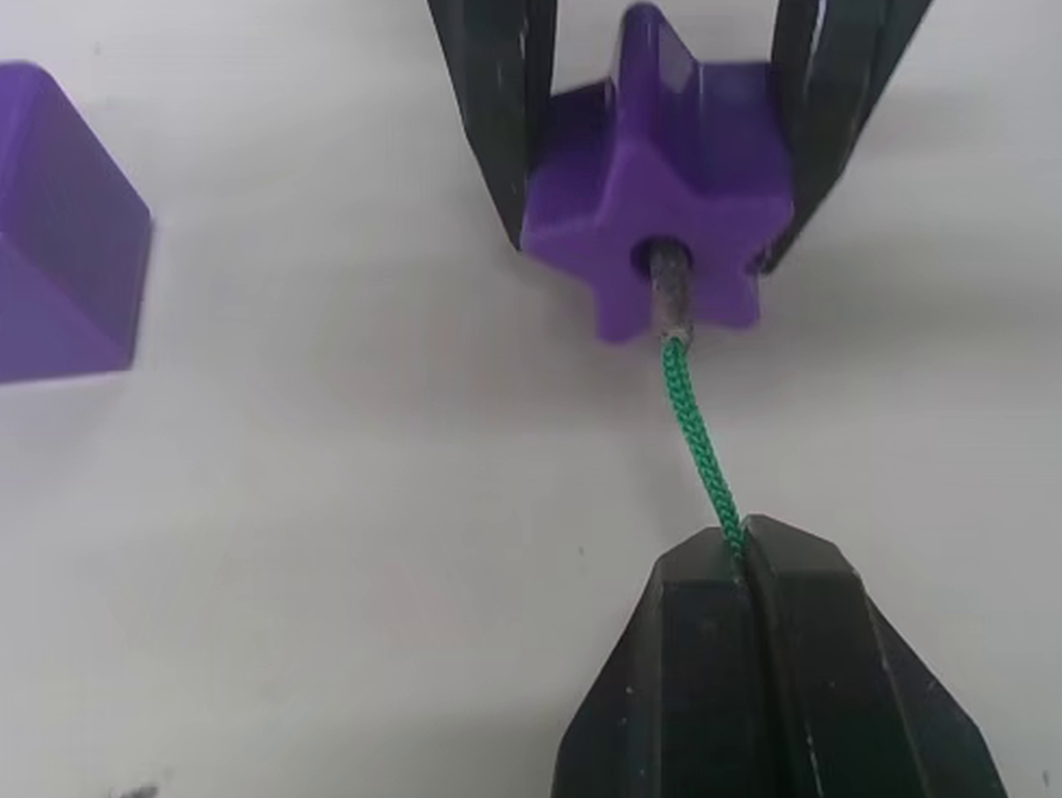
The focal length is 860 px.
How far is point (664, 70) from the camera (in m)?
0.10
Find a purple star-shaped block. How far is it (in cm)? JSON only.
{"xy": [668, 150], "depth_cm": 9.5}
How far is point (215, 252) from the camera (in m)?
0.14
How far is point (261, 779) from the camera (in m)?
0.10
